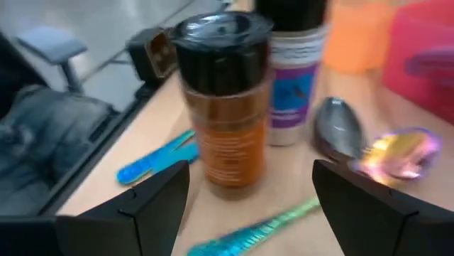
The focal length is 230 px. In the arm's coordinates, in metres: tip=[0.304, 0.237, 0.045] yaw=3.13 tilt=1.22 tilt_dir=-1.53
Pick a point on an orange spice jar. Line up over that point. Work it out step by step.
Orange spice jar: pixel (223, 107)
Where the gripper would land: (255, 218)
Error right in the image: about -0.009 m
Error up in the image: about 0.014 m
Image right, in the arm's axes = (cos(yaw), sin(yaw)) = (cos(3.13), sin(3.13)) = (-1.000, 0.012)
Image up, in the arm's axes = (-sin(yaw), cos(yaw)) = (-0.012, -1.000)
Move = error right * image right + error up * image up = -0.009 * (-1.000, 0.012) + 0.014 * (-0.012, -1.000) = (0.009, -0.014) m
New position = tip + move = (0.304, 0.237) + (0.009, -0.014) = (0.313, 0.223) m
Distance to move = sqrt(0.009^2 + (-0.014)^2) = 0.017 m
Lined up before moving (within 0.02 m)? 0.017 < 0.02, so yes
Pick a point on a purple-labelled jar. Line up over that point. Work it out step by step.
Purple-labelled jar: pixel (294, 65)
Where the gripper would land: (255, 218)
Error right in the image: about 0.032 m
Error up in the image: about 0.057 m
Image right, in the arm's axes = (cos(yaw), sin(yaw)) = (cos(3.13), sin(3.13)) = (-1.000, 0.012)
Image up, in the arm's axes = (-sin(yaw), cos(yaw)) = (-0.012, -1.000)
Move = error right * image right + error up * image up = 0.032 * (-1.000, 0.012) + 0.057 * (-0.012, -1.000) = (-0.033, -0.057) m
New position = tip + move = (0.304, 0.237) + (-0.033, -0.057) = (0.271, 0.180) m
Distance to move = sqrt((-0.033)^2 + (-0.057)^2) = 0.066 m
Lined up before moving (within 0.02 m)? 0.066 >= 0.02, so no
